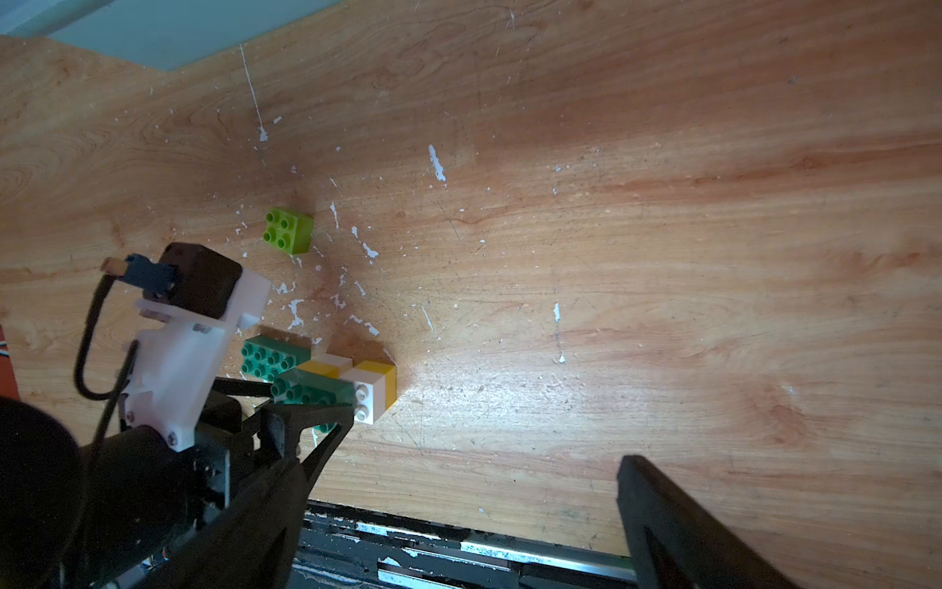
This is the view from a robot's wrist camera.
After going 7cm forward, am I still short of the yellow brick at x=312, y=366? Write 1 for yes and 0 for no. 1
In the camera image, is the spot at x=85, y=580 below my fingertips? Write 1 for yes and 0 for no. 1
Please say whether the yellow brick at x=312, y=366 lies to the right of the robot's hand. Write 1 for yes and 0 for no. 0
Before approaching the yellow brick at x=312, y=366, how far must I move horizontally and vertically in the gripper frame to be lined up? 12.6cm to the left; 9.1cm down
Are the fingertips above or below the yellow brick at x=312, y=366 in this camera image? below
